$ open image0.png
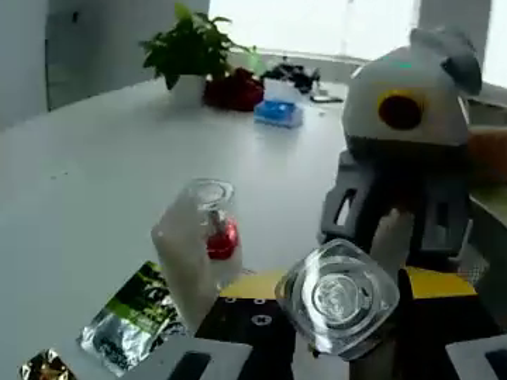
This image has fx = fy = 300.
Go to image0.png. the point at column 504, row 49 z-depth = 1.56 m
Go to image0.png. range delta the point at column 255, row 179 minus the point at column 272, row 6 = -1.45 m
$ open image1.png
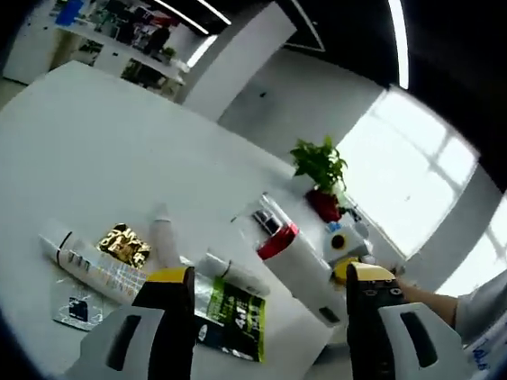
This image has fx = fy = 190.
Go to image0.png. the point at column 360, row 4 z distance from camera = 1.83 m
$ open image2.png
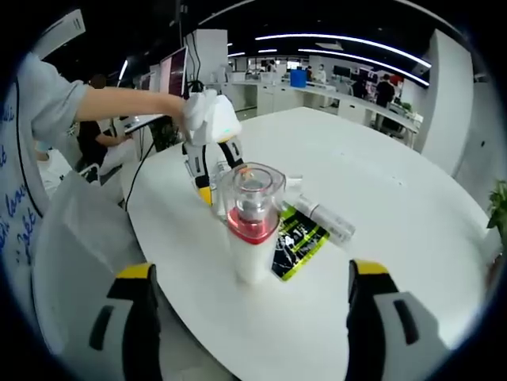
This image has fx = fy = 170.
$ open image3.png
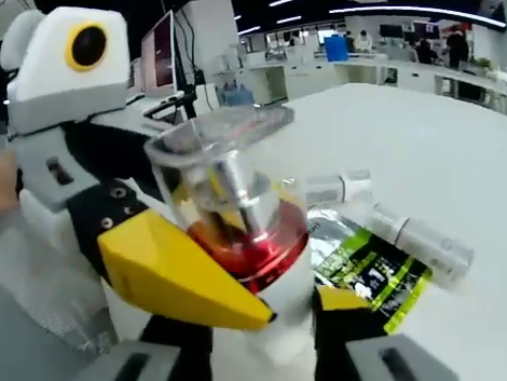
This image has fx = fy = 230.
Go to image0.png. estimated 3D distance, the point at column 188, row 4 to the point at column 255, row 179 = 2.22 m
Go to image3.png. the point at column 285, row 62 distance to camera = 2.71 m
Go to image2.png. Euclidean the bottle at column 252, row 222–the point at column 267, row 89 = 2.93 m
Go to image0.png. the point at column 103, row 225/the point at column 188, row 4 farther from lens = the point at column 188, row 4
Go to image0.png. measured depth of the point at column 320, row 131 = 0.88 m
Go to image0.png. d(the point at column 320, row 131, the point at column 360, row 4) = 1.65 m
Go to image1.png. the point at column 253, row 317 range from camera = 0.24 m
